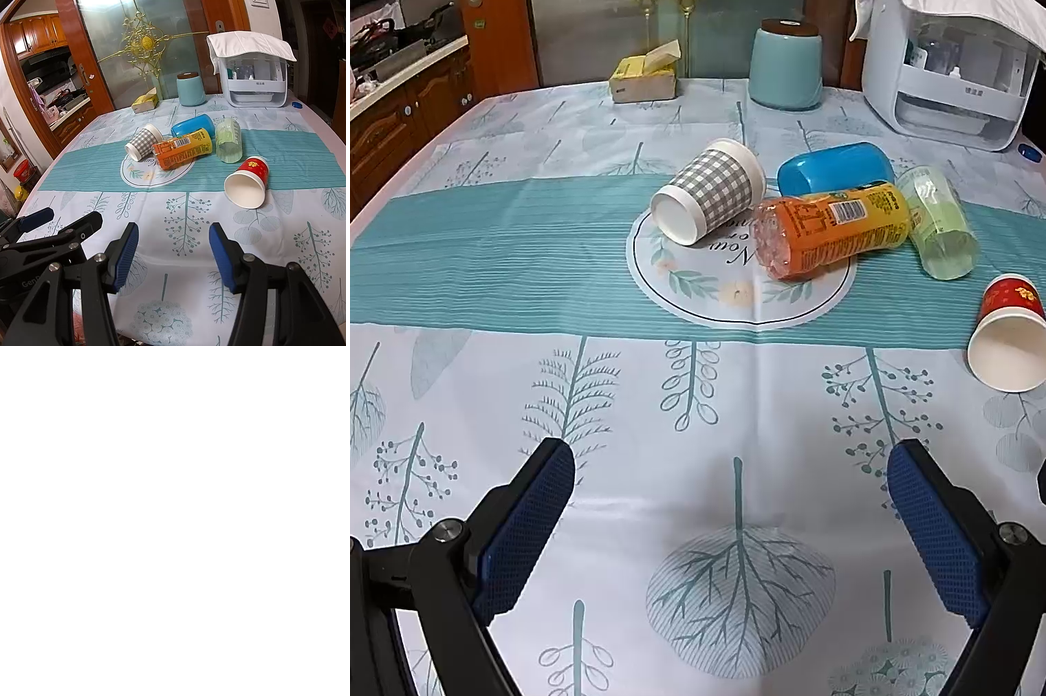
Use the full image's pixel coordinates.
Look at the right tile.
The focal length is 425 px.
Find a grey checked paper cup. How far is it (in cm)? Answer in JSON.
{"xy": [711, 190], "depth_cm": 33.3}
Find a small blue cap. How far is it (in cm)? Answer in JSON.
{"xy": [1031, 152], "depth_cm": 57.8}
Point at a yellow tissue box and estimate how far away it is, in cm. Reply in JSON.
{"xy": [646, 77], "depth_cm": 56.6}
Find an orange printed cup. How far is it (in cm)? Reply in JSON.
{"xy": [832, 234], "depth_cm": 31.0}
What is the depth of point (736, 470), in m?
0.241
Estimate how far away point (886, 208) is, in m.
0.325
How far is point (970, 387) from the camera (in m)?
0.280
